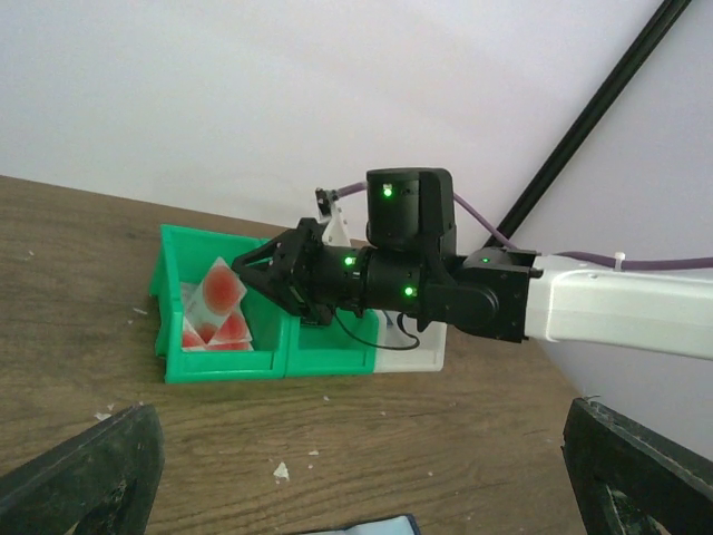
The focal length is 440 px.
Estimate depth: point (41, 463).
Options: 3 inches | 2 inches
3 inches
Measured from the camera, is point (72, 212) farther than point (664, 376)?
Options: No | Yes
No
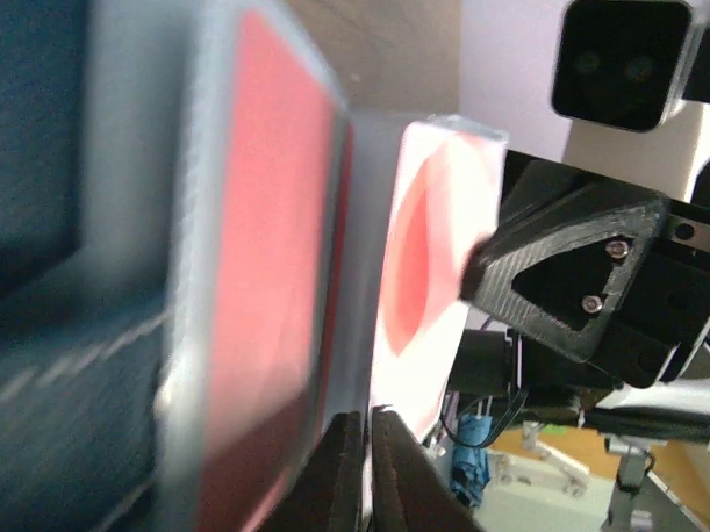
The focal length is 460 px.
Estimate depth: point (671, 85).
Options: 4 inches | 14 inches | 6 inches | 9 inches
6 inches
Measured from the camera, is point (615, 80) farther than point (536, 80)?
Options: No | Yes
No
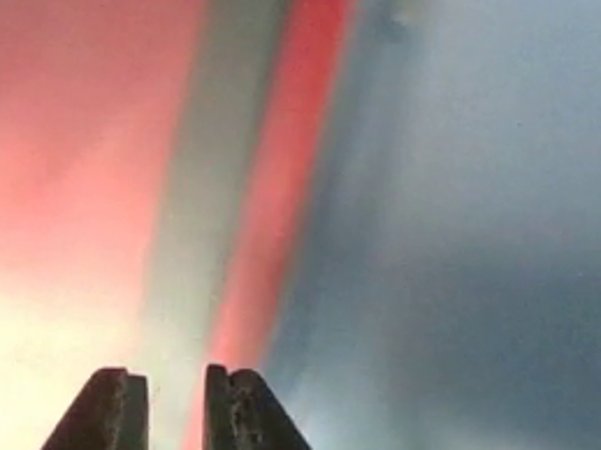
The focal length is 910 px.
Estimate depth: point (298, 12).
Options: 3 inches | 4 inches
4 inches
